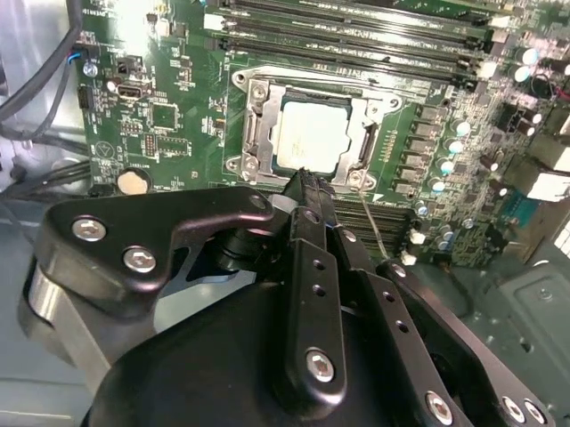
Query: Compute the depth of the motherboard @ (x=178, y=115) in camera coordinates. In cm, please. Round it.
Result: That's 22 centimetres.
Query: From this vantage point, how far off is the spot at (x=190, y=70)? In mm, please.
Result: 206 millimetres or so.
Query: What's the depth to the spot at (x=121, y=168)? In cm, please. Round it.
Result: 24 centimetres, roughly.
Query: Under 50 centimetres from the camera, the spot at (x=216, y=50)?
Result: yes
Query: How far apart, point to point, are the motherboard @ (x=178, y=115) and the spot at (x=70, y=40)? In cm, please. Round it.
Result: Just about 7 centimetres.
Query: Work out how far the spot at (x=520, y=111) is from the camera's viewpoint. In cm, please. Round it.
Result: Its depth is about 21 centimetres.
